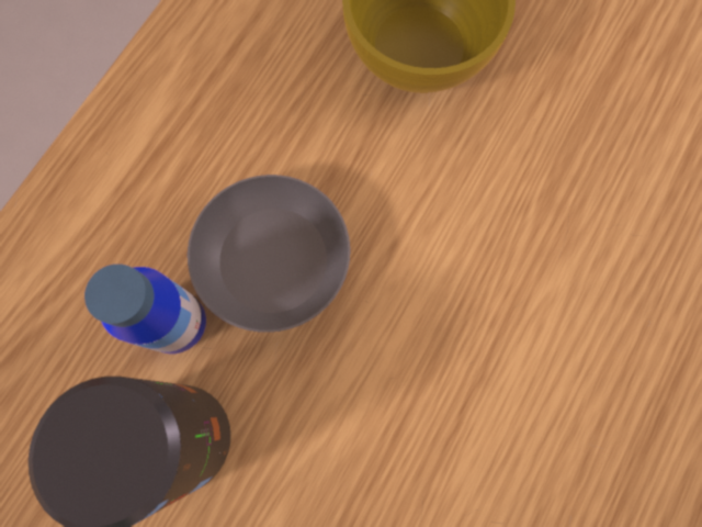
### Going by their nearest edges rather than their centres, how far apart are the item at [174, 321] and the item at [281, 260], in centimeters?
0.4cm

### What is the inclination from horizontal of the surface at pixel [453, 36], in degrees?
0 deg

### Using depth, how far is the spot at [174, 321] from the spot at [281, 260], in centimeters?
9.2cm

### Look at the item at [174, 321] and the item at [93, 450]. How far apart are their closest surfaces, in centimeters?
2.0cm

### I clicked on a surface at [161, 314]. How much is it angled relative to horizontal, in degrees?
68 deg

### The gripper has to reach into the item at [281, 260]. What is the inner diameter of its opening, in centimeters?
10.0cm

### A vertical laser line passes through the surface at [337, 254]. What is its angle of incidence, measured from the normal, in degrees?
51 deg

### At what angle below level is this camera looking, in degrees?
76 deg

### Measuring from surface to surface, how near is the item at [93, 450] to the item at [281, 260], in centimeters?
4.3cm

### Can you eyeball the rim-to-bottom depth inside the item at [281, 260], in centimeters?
2.3cm

